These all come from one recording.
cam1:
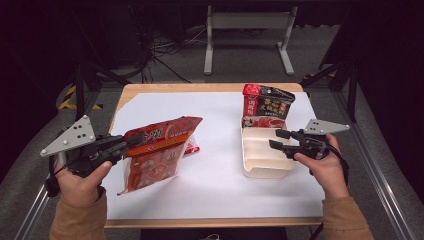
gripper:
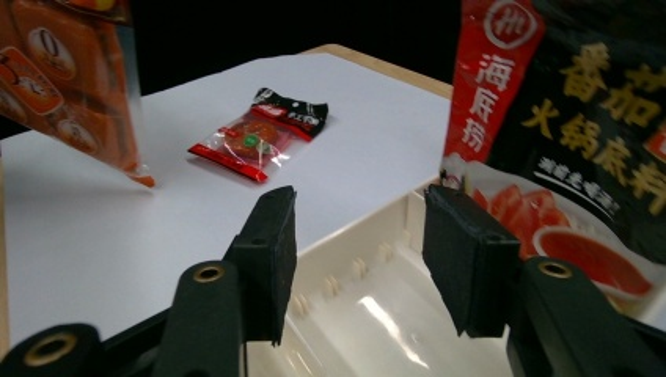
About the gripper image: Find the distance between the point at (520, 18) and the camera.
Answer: roughly 169 millimeters
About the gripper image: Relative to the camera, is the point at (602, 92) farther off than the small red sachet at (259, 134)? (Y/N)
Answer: N
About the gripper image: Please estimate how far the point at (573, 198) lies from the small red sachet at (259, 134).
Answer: roughly 308 millimeters
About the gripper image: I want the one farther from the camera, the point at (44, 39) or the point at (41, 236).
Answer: the point at (41, 236)
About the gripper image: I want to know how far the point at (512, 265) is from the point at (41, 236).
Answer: roughly 390 millimeters
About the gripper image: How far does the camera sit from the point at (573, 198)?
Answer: roughly 163 millimeters
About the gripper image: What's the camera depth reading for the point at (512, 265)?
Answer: roughly 71 millimeters
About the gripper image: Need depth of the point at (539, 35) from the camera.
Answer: roughly 165 millimeters
